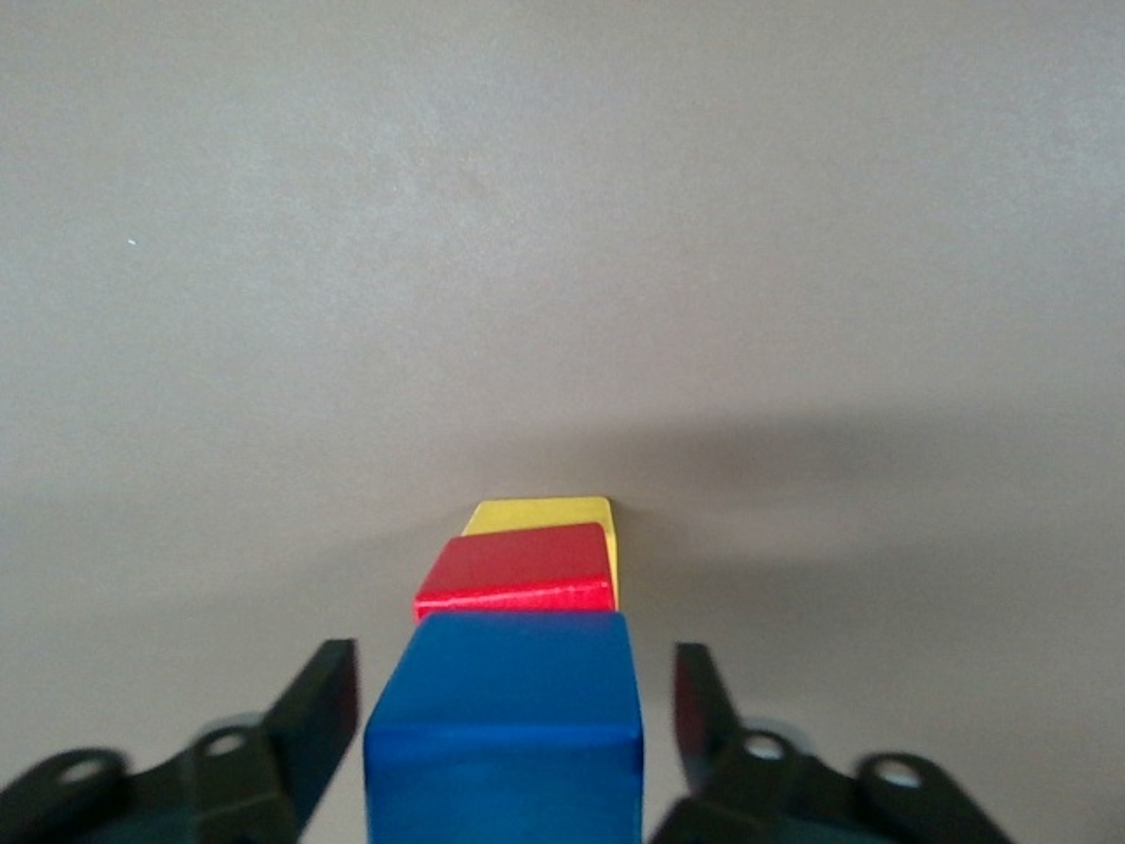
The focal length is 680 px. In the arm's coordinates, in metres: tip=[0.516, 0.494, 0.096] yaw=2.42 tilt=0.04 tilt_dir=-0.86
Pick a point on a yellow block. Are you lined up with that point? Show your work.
Yellow block: at (505, 514)
Going straight down, the gripper lands at: (522, 672)
Offset right in the image ≈ -0.014 m
Offset up in the image ≈ 0.019 m
Image right, in the arm's axes = (cos(yaw), sin(yaw)) = (cos(2.42), sin(2.42)) = (-0.751, 0.661)
Image up, in the arm's axes = (-sin(yaw), cos(yaw)) = (-0.661, -0.751)
Move = offset right × image right + offset up × image up = -0.014 × (-0.751, 0.661) + 0.019 × (-0.661, -0.751) = (-0.002, -0.024) m
Target = tip + move = (0.516, 0.494) + (-0.002, -0.024) = (0.514, 0.470) m
Distance to move = √((-0.002)² + (-0.024)²) = 0.024 m
Lined up (within 0.02 m)? 0.024 ≥ 0.02, so no
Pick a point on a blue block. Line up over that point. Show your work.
Blue block: at (505, 737)
Going straight down, the gripper lands at: (522, 672)
Offset right in the image ≈ 0.002 m
Offset up in the image ≈ 0.010 m, after correcting for the viewing angle (in raw pixels, the point is below the landing spot)
Image right, in the arm's axes = (cos(yaw), sin(yaw)) = (cos(2.42), sin(2.42)) = (-0.751, 0.661)
Image up, in the arm's axes = (-sin(yaw), cos(yaw)) = (-0.661, -0.751)
Move = offset right × image right + offset up × image up = 0.002 × (-0.751, 0.661) + 0.010 × (-0.661, -0.751) = (-0.008, -0.006) m
Target = tip + move = (0.516, 0.494) + (-0.008, -0.006) = (0.508, 0.488) m
Distance to move = √((-0.008)² + (-0.006)²) = 0.010 m
Lined up already (within 0.02 m)? 0.010 < 0.02, so yes
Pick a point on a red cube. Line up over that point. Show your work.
Red cube: at (537, 570)
Going straight down, the gripper lands at: (522, 672)
Offset right in the image ≈ 0.003 m
Offset up in the image ≈ 0.020 m
Image right, in the arm's axes = (cos(yaw), sin(yaw)) = (cos(2.42), sin(2.42)) = (-0.751, 0.661)
Image up, in the arm's axes = (-sin(yaw), cos(yaw)) = (-0.661, -0.751)
Move = offset right × image right + offset up × image up = 0.003 × (-0.751, 0.661) + 0.020 × (-0.661, -0.751) = (-0.015, -0.013) m
Target = tip + move = (0.516, 0.494) + (-0.015, -0.013) = (0.501, 0.481) m
Distance to move = √((-0.015)² + (-0.013)²) = 0.01985 m
Lined up already (within 0.02 m)? 0.01985 < 0.02, so yes
